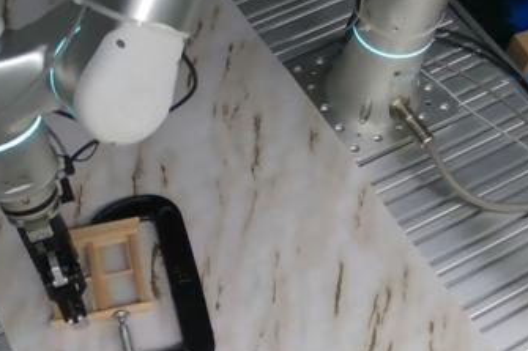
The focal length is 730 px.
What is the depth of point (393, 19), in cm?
101.6
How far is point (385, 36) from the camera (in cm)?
104.7
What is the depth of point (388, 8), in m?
1.005
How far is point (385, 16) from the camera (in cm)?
101.9
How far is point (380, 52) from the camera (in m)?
1.076
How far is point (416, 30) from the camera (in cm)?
102.9
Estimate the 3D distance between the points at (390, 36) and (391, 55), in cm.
3.8
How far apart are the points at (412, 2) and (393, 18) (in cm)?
3.9
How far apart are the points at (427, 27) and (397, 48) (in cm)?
5.0
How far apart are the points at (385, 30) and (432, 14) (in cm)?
6.7
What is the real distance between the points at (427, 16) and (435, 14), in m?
0.016
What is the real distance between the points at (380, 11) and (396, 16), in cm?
2.4
